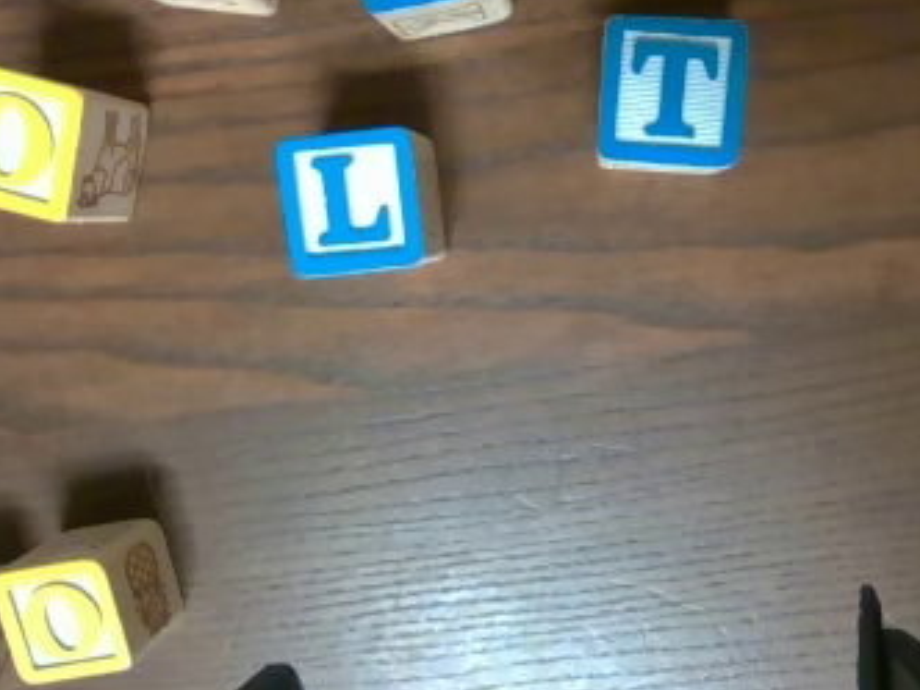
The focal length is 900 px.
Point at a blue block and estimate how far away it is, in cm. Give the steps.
Pixel: (671, 56)
Edges: (670, 171), (677, 21)
Apparent span = sqrt((677 - 670)**2 + (171 - 21)**2) = 150 px
Physical span ~ 3.1 cm
Depth = focal length * physical span / apparent span = 900 * 3.1 / 150 = 18.6 cm
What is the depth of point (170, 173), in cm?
22.8
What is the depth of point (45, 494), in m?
0.246
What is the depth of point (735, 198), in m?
0.224
